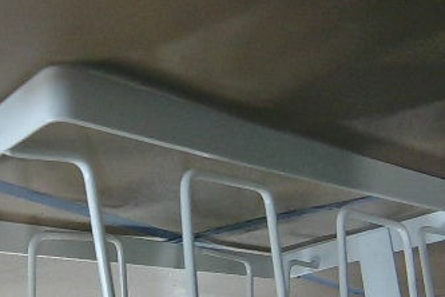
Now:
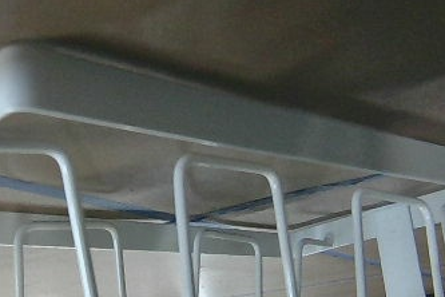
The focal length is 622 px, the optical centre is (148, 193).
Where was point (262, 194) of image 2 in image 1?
[254, 215]
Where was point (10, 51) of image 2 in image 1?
[52, 70]
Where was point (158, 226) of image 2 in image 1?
[157, 244]
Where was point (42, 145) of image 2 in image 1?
[70, 154]
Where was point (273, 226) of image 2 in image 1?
[264, 248]
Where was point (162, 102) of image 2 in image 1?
[176, 119]
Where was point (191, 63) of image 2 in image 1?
[202, 87]
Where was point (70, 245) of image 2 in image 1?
[76, 257]
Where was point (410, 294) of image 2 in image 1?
out of view
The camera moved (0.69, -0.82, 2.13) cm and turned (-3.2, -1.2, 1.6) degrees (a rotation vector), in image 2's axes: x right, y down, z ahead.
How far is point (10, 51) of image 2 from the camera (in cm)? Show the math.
Match in image 1: (52, 70)
Lens distortion: small
Without the rotation = (52, 70) rotated by (3.2, 1.2, -1.6) degrees = (60, 36)
Disparity in x = 60 − 10 = 50 px
Pixels from centre = 60 − 148 = -88 px
Depth = (focal length × move right − pixels from centre × move ahead) / disparity = (622 × 0.69 − (-88) × 2.13) / 50 = (429.18 − (-187.44)) / 50 = 616.62 / 50 = 12.3 cm
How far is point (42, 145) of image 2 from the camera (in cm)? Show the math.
Match in image 1: (70, 154)
Lens distortion: small
Without the rotation = (70, 154) rotated by (3.2, 1.2, -1.6) degrees = (81, 121)
Disparity in x = 81 − 42 = 39 px
Pixels from centre = 81 − 148 = -67 px
Depth = (focal length × move right − pixels from centre × move ahead) / disparity = (622 × 0.69 − (-67) × 2.13) / 39 = (429.18 − (-142.71)) / 39 = 571.89 / 39 = 14.7 cm
